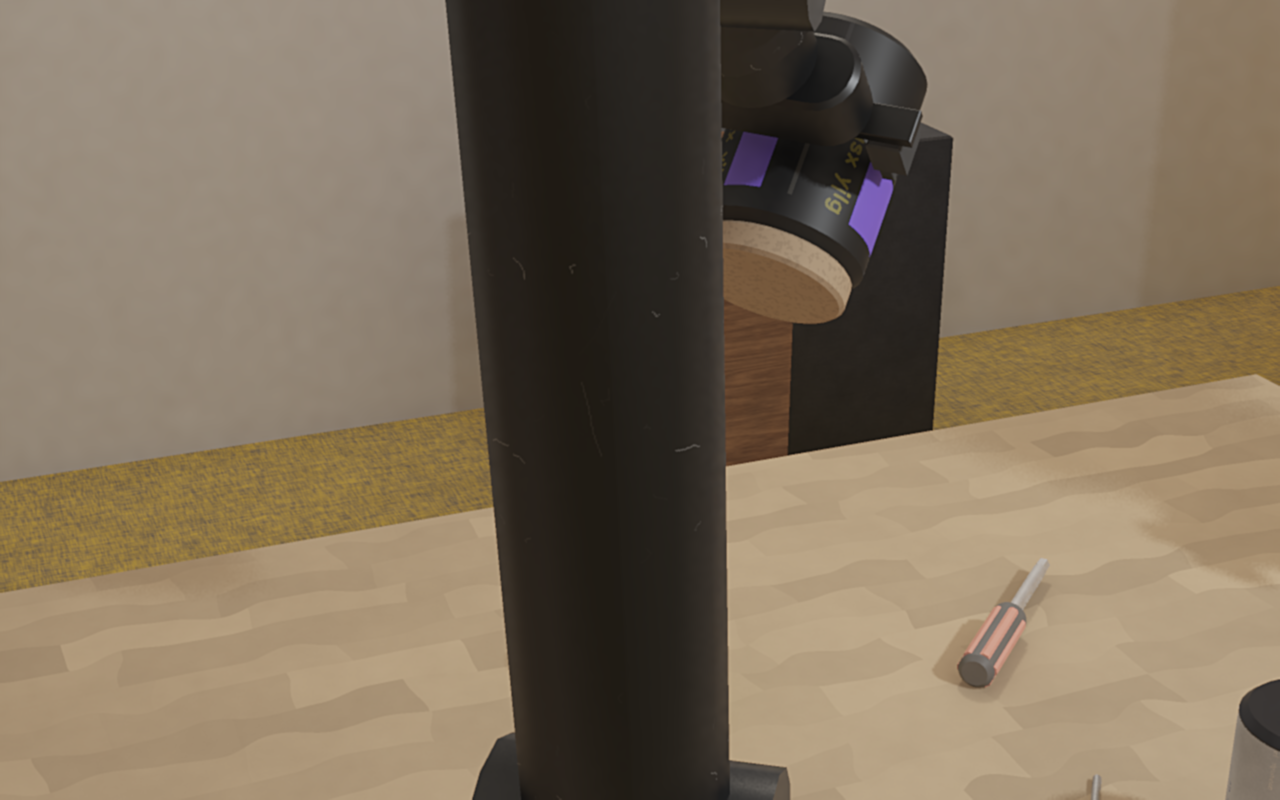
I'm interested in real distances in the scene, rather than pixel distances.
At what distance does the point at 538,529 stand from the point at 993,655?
2.113 feet

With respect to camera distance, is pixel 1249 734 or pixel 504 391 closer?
pixel 504 391

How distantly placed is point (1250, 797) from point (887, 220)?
95.09 inches

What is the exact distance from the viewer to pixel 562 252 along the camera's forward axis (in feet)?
1.595

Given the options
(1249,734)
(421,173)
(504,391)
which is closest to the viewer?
(504,391)

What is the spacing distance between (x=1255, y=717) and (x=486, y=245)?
550 millimetres

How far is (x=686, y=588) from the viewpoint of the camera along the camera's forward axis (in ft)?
1.822

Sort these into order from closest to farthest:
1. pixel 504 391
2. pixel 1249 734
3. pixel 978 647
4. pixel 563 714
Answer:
pixel 504 391, pixel 563 714, pixel 1249 734, pixel 978 647

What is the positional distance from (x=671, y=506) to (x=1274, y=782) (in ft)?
1.562

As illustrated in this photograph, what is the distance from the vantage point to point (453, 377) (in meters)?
3.813

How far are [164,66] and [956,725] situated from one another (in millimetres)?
2614

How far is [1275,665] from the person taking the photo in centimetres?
115.8

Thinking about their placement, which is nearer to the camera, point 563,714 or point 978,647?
point 563,714

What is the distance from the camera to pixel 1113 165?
4.268 meters

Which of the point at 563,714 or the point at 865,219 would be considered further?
the point at 865,219

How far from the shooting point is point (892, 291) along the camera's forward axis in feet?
10.884

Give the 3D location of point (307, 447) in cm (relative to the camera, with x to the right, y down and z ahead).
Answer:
(-64.0, 9.1, 367.6)

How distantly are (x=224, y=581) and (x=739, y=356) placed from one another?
162.9cm

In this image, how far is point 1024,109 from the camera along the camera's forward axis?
412.1 cm

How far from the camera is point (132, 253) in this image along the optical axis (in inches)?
136.58

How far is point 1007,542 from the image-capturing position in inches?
51.53

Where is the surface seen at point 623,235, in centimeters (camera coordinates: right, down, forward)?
(-0.4, -4.2, 48.4)

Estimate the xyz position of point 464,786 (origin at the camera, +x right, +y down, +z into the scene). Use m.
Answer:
(-0.095, 0.209, 1.034)
